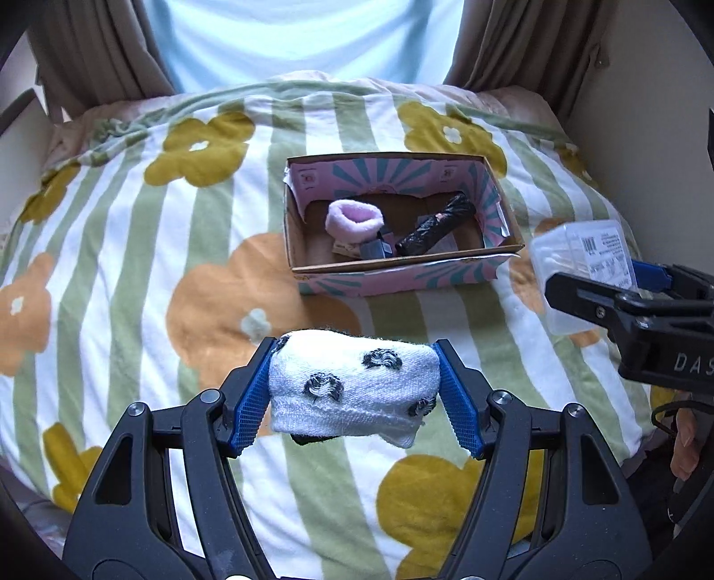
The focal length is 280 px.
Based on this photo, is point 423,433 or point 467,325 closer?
point 423,433

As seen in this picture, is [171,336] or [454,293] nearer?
[171,336]

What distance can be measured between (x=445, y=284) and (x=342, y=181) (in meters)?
0.223

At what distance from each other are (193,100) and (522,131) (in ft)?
3.136

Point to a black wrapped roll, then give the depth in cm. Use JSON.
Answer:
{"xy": [435, 229], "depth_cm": 38.7}

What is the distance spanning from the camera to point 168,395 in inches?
10.59

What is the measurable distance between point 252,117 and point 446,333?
0.590 m

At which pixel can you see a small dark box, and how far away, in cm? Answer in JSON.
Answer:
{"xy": [377, 248], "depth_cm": 37.2}

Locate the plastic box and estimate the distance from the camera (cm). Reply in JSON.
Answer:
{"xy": [580, 263], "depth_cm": 10.6}

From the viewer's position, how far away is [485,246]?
421 millimetres

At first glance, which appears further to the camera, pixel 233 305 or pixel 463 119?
pixel 463 119

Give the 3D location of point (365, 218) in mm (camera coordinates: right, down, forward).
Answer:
(11, -76, 372)

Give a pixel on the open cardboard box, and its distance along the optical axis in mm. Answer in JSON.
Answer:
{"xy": [401, 267], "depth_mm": 317}

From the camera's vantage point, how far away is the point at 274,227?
1.377ft

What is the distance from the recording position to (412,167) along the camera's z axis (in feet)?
1.293

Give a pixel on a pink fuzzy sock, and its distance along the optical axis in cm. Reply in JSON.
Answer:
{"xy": [354, 219], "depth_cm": 37.1}

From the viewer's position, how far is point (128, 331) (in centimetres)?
29.4

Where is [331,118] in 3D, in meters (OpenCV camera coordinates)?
(-0.059, -0.351, 0.549)

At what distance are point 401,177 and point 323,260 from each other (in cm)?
17.9

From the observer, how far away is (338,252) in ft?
1.330

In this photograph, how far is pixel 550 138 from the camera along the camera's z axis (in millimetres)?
652

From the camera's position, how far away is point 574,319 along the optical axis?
0.350ft
